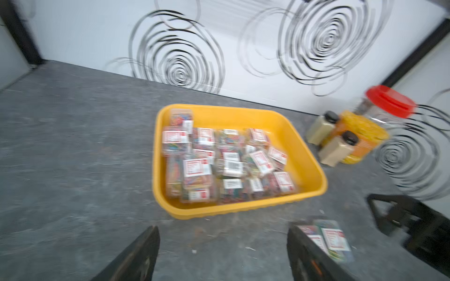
From the lens, the yellow box near (218, 117) is about 16.8in away.
The left/right displacement of the yellow box near (218, 117) relative to the tool tip is 0.6in to the left.
